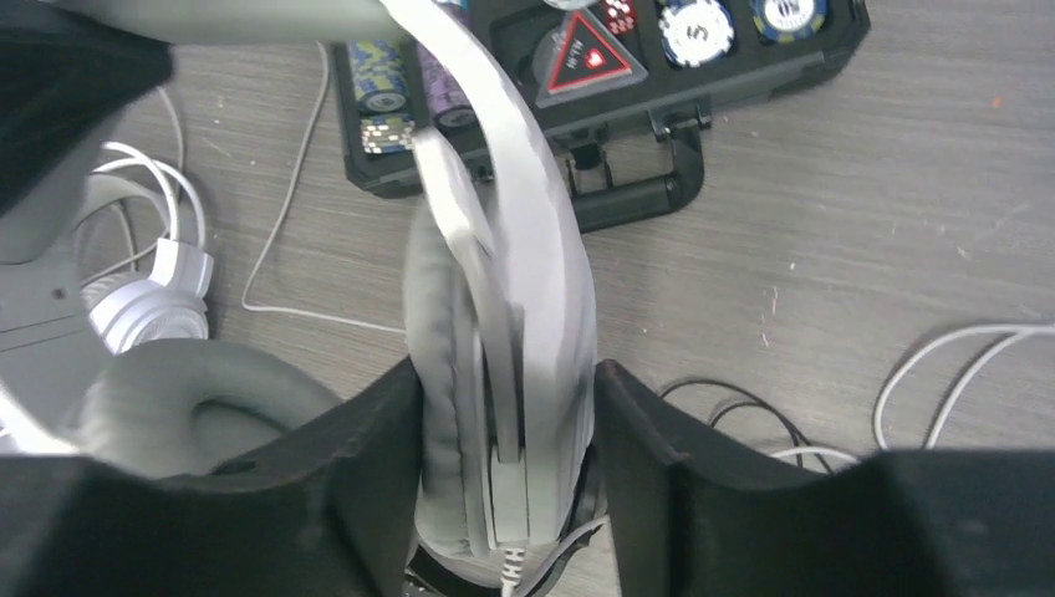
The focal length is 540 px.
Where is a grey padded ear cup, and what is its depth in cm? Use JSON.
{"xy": [433, 316], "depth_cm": 12.0}
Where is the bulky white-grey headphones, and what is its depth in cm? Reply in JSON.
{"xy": [144, 305], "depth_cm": 39.1}
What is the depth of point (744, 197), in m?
0.36
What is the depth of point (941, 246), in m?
0.33
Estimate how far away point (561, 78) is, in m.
0.34
